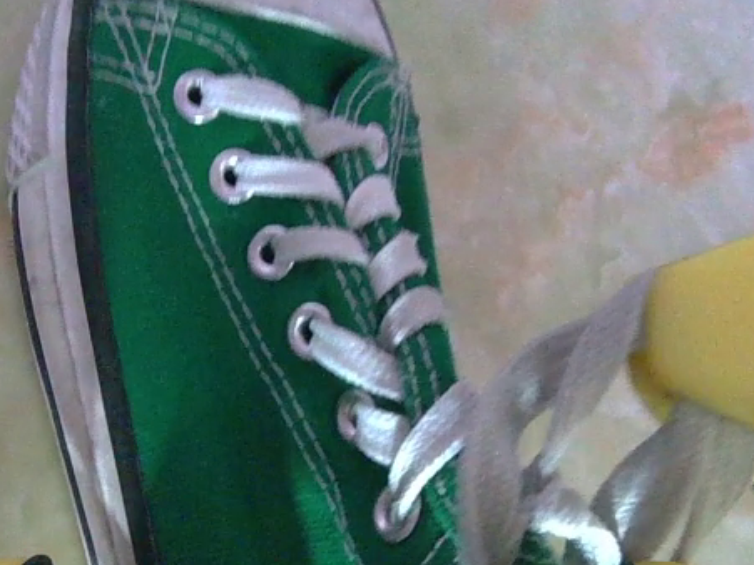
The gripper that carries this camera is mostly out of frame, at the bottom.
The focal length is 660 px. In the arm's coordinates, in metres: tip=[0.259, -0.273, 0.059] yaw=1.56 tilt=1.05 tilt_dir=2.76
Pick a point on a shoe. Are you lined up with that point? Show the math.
Shoe: pixel (254, 393)
Going straight down, the gripper lands at: (290, 561)
Offset right in the picture ≈ -0.008 m
Offset up in the picture ≈ 0.027 m
Picture right, in the arm's axes = (cos(yaw), sin(yaw)) = (cos(1.56), sin(1.56)) = (0.011, 1.000)
Picture up, in the arm's axes = (-sin(yaw), cos(yaw)) = (-1.000, 0.011)
Move = offset right × picture right + offset up × picture up = -0.008 × (0.011, 1.000) + 0.027 × (-1.000, 0.011) = (-0.027, -0.008) m
Target = tip + move = (0.259, -0.273) + (-0.027, -0.008) = (0.232, -0.281) m
Length of the move = √((-0.027)² + (-0.008)²) = 0.028 m
Lined up (within 0.02 m)? 0.028 ≥ 0.02, so no
